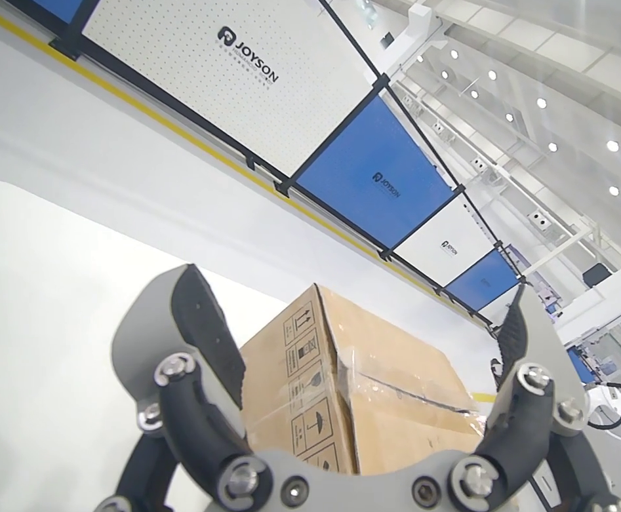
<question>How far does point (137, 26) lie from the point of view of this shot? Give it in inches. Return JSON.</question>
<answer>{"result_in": 69.9}</answer>
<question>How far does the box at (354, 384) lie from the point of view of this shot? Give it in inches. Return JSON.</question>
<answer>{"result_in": 10.7}</answer>
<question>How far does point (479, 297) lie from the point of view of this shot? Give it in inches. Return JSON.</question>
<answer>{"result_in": 179.4}</answer>
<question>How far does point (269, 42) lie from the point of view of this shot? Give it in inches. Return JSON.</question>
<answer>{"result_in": 76.2}</answer>
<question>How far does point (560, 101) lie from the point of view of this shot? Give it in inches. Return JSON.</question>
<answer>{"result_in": 263.5}</answer>
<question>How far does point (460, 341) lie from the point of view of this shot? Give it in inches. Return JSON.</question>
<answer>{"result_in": 137.1}</answer>
